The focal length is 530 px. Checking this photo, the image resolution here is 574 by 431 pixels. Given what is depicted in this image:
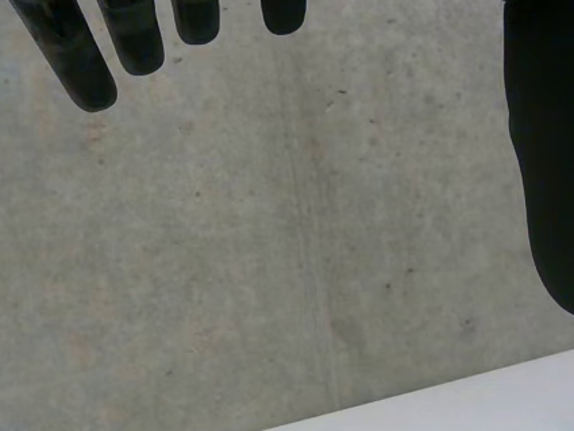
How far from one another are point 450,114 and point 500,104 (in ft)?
0.28

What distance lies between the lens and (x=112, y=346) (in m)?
0.66

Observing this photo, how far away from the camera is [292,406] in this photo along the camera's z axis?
2.298 ft

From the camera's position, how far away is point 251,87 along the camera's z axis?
697mm

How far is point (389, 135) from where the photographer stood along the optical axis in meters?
0.74

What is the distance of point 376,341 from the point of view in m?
0.73

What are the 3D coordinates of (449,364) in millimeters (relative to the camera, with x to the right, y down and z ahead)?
(233, 214, 750)

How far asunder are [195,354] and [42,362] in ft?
0.59

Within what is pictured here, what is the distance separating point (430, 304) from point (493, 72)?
35.3 centimetres

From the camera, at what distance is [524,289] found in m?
0.78

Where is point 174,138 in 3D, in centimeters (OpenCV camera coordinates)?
(-14.1, -9.7, 67.5)

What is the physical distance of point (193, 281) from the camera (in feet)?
2.22

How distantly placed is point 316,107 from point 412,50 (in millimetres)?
165

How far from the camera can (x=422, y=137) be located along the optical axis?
747 mm

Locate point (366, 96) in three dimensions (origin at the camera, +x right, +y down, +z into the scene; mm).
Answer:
(110, -163, 730)

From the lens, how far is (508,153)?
0.78 m

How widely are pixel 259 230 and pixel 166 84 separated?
219mm

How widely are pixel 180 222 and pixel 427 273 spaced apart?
349 mm
